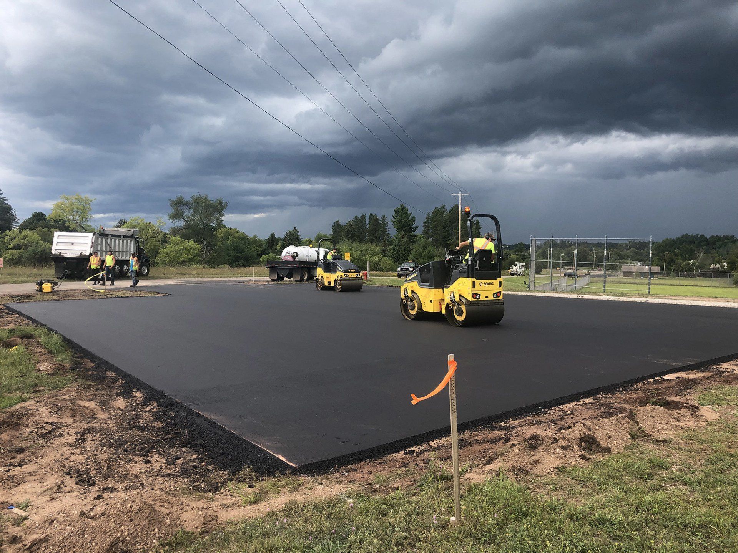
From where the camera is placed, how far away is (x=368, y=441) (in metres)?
4.86

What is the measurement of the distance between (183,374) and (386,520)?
526 cm

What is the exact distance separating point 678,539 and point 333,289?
2377cm

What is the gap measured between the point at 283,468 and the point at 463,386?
3416 mm

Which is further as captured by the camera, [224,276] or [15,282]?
[224,276]

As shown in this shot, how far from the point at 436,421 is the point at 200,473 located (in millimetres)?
2533

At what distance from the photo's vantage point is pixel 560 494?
12.1 feet

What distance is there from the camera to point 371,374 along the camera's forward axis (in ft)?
24.9

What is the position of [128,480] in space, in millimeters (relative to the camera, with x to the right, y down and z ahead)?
(-1985, 1689, 4059)

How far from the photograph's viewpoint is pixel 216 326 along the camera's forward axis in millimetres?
12359

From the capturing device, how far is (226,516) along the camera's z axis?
3.47 metres

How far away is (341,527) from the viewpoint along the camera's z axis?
3.22 m

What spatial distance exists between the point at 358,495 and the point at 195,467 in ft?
5.25

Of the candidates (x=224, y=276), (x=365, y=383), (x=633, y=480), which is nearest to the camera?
(x=633, y=480)

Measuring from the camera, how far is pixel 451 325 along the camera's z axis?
13211mm

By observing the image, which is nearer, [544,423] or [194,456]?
[194,456]

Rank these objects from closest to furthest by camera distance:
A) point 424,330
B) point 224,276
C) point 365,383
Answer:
1. point 365,383
2. point 424,330
3. point 224,276

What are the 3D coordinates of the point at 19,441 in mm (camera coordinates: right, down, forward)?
(-3490, 1642, 4895)

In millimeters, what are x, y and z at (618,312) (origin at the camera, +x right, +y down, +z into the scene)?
(8530, 1217, 16797)

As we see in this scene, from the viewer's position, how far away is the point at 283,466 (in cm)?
432

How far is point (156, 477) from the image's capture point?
412cm

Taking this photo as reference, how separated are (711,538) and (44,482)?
191 inches

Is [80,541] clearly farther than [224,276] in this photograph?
No
